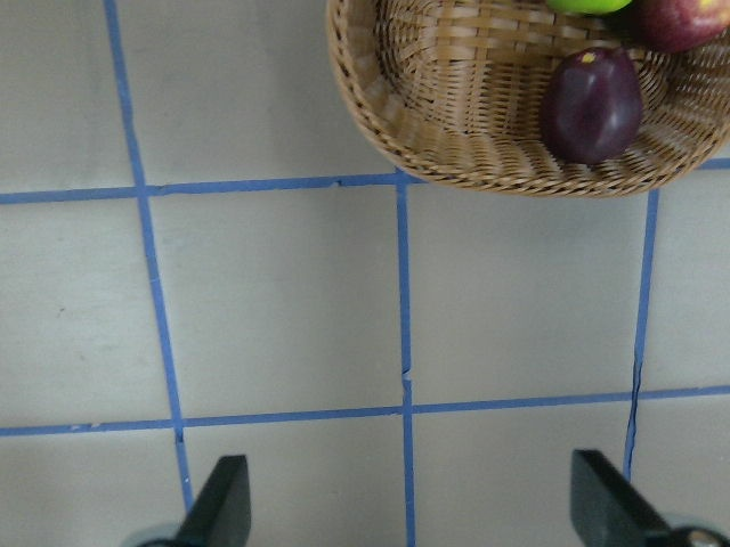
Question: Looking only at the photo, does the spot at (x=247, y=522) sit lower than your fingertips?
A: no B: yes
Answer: B

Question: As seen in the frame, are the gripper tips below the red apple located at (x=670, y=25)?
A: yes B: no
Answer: A

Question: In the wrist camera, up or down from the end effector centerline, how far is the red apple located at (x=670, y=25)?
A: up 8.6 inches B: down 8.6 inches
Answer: A

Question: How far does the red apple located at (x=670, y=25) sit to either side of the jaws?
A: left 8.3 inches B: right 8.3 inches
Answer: B

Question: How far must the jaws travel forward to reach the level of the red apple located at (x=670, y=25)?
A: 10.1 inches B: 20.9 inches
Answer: A

